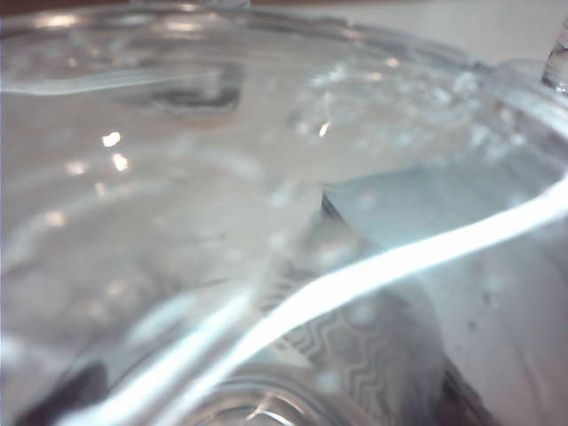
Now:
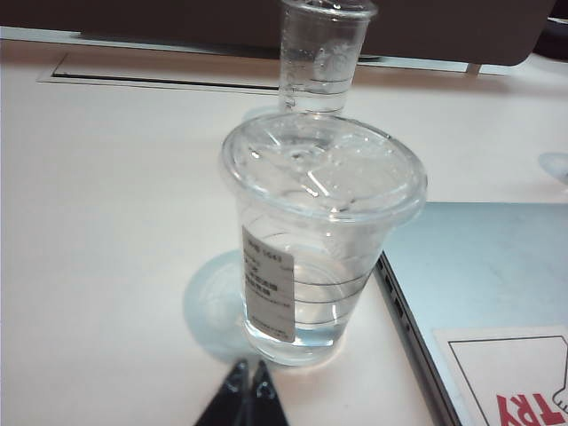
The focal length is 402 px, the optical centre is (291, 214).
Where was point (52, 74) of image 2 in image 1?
out of view
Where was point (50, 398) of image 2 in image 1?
out of view
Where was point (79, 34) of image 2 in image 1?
out of view
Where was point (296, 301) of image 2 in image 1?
out of view
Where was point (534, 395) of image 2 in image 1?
out of view
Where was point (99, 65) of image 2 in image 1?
out of view
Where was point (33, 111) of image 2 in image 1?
out of view
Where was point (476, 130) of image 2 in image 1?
[413, 44]
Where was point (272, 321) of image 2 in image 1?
out of view
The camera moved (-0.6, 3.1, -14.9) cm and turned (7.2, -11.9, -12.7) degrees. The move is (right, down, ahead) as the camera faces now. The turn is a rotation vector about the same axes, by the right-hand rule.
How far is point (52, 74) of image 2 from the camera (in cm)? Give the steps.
In image 1: out of view, so can't triangulate
Depth ≈ 52.2 cm
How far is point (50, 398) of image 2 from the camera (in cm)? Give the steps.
In image 1: out of view, so can't triangulate
Depth ≈ 20.5 cm
